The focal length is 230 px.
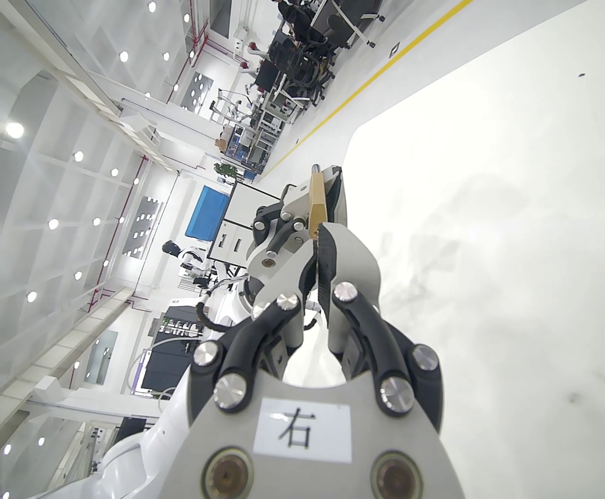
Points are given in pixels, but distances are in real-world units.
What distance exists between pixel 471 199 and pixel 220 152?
18.195 ft

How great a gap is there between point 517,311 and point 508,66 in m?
0.265

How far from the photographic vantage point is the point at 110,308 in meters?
5.136

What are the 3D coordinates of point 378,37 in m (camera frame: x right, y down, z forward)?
(0.739, -2.202, 2.460)

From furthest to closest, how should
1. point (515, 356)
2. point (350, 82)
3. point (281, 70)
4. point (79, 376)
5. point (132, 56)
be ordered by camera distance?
point (79, 376)
point (132, 56)
point (281, 70)
point (350, 82)
point (515, 356)

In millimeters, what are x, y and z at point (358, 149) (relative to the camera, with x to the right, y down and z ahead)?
(104, -187, 492)

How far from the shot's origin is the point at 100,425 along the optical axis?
12.416 ft

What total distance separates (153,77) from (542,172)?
22.743ft

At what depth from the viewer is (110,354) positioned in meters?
4.981

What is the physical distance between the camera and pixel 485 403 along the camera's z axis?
179 mm

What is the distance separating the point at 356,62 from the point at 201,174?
15.486 ft

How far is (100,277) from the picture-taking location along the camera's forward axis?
532.3 centimetres

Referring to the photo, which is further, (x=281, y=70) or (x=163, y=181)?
(x=163, y=181)

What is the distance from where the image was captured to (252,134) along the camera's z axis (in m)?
5.233

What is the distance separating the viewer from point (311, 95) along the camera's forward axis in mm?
3992

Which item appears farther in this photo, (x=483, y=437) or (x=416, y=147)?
(x=416, y=147)

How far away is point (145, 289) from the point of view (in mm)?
5710
